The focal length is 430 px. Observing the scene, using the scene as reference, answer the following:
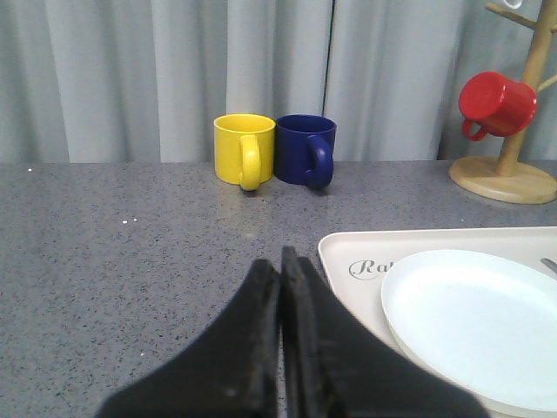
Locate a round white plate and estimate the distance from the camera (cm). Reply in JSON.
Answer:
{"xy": [474, 323], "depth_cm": 37.5}

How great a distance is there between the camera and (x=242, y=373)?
65 mm

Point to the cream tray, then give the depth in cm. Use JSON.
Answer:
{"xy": [335, 248], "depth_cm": 47.1}

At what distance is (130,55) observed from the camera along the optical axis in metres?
0.63

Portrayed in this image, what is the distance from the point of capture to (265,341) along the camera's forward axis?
3.13 inches

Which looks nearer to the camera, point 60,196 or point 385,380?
point 385,380

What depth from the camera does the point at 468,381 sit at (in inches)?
12.58

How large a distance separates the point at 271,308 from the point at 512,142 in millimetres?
627

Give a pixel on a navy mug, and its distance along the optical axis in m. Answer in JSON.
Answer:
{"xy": [305, 148], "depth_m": 0.587}

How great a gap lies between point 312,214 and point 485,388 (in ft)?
0.91

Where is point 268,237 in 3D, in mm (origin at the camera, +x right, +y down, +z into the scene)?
(-13, 55, 490)

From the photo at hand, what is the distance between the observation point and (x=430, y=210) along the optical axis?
0.56 m

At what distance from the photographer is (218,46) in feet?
2.07

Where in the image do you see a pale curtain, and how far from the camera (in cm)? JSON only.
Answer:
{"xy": [157, 70], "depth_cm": 61.7}

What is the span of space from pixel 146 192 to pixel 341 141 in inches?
12.40

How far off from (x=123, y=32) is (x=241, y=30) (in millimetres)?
172

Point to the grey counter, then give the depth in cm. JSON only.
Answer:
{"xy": [114, 236], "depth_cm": 48.1}

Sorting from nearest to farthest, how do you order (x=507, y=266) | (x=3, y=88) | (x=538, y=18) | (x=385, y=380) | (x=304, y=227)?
1. (x=385, y=380)
2. (x=507, y=266)
3. (x=304, y=227)
4. (x=538, y=18)
5. (x=3, y=88)

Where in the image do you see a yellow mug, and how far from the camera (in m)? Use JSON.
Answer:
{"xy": [244, 151], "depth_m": 0.559}

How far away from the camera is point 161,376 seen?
64mm

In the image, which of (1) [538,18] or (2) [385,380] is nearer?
(2) [385,380]

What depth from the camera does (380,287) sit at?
41.5 cm

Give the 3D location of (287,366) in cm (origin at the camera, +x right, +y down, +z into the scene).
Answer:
(0.2, 4.5, 10.8)
